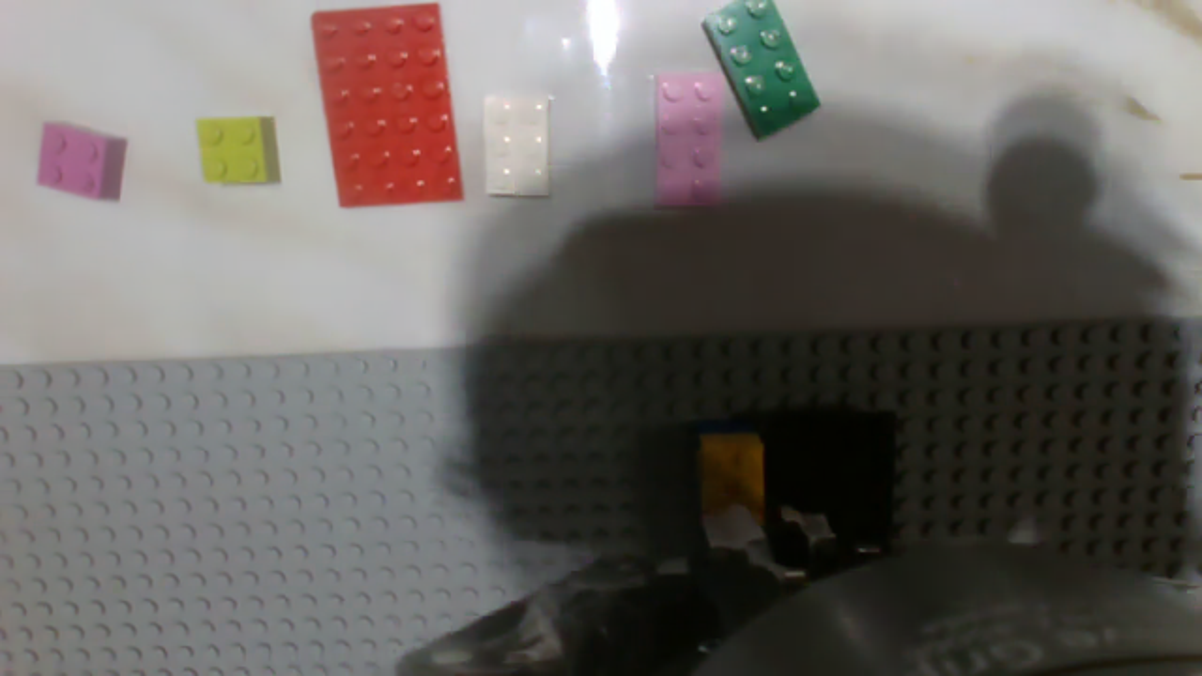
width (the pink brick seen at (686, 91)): 16 millimetres
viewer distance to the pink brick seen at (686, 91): 212 millimetres
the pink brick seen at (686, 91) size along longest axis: 32 millimetres
